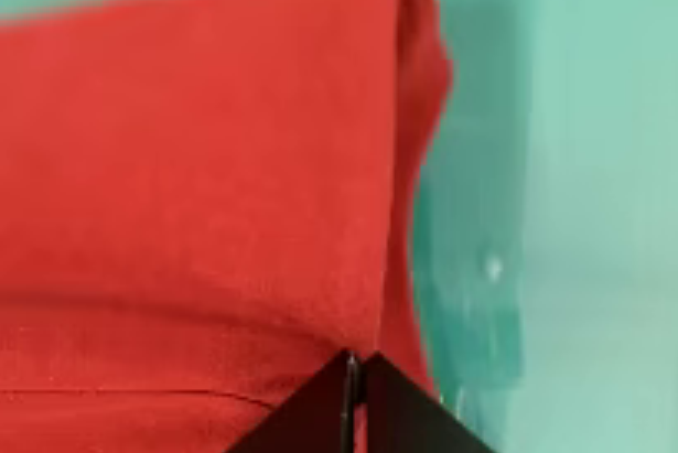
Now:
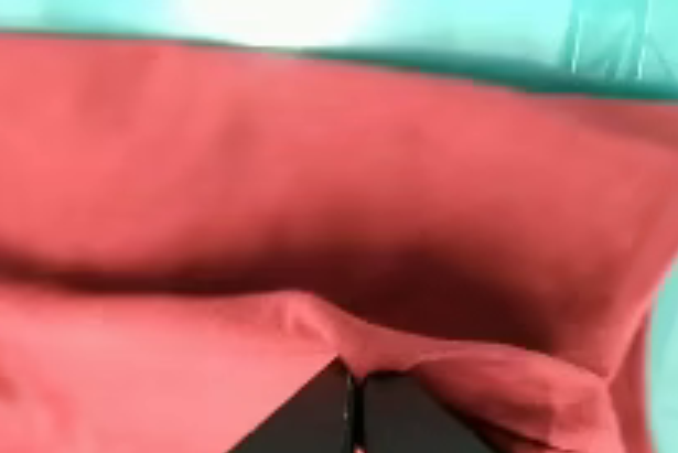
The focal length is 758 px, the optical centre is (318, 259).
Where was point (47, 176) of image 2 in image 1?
out of view
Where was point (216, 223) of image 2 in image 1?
out of view
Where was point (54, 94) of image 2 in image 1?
out of view
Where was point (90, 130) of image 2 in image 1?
out of view
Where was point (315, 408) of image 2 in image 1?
on the gripper
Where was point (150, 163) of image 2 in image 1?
out of view
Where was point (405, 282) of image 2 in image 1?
out of view
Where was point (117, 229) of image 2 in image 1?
out of view
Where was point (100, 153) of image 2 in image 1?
out of view
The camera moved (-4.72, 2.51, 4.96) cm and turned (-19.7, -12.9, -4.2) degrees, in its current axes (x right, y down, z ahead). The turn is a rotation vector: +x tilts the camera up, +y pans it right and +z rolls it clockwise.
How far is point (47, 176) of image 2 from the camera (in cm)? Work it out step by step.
In image 1: out of view, so can't triangulate
Depth by eye ~ 25.5 cm
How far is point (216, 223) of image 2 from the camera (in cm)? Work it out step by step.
In image 1: out of view, so can't triangulate
Depth by eye ~ 24.2 cm
